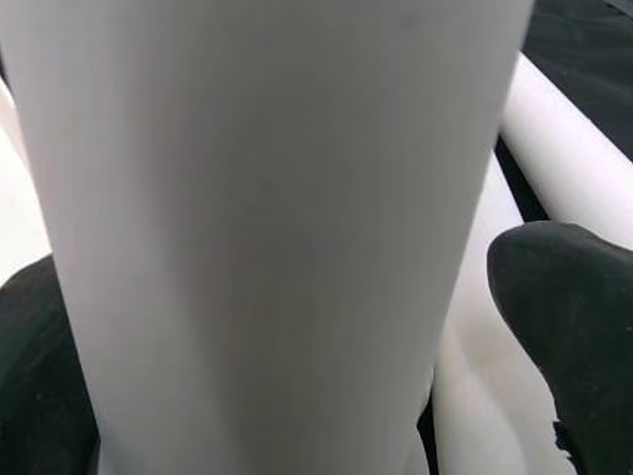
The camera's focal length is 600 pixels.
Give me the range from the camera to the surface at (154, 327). Approximately 0.055 meters.
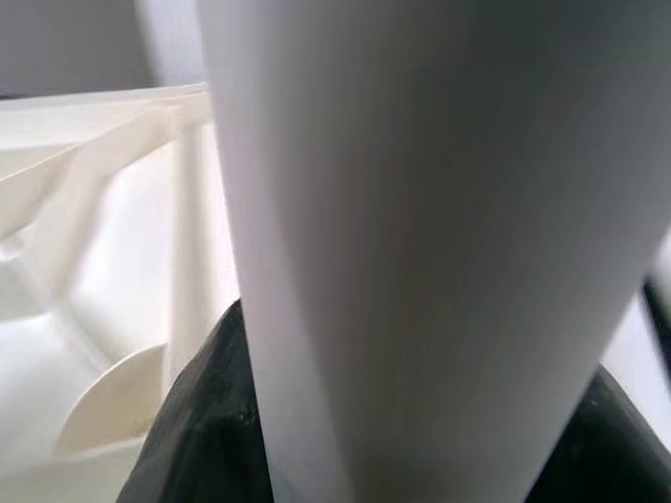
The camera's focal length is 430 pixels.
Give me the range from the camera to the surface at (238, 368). Approximately 0.063 meters.
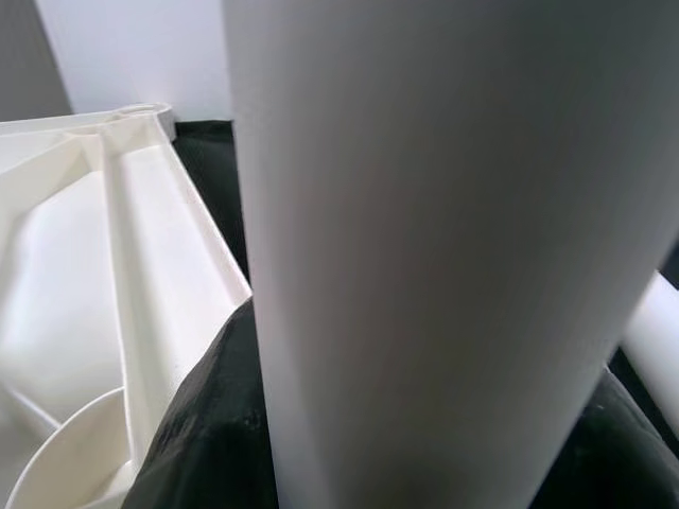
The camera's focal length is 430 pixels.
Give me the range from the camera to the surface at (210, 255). Approximately 0.228 meters.
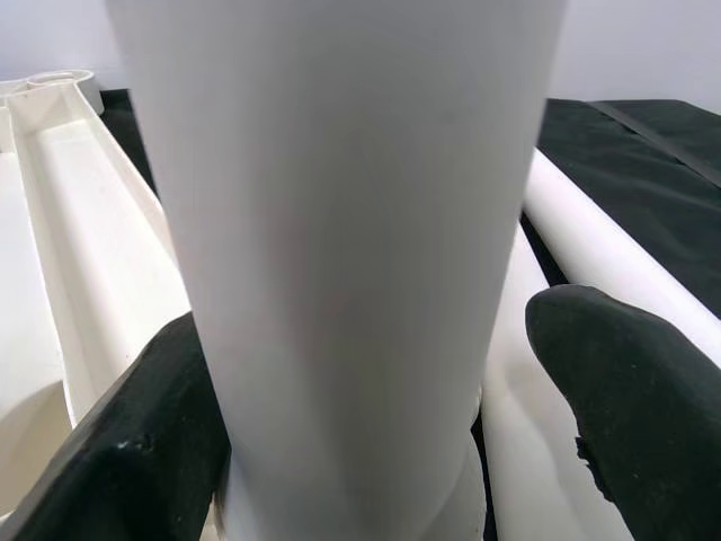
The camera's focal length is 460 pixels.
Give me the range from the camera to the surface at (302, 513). Approximately 0.066 meters.
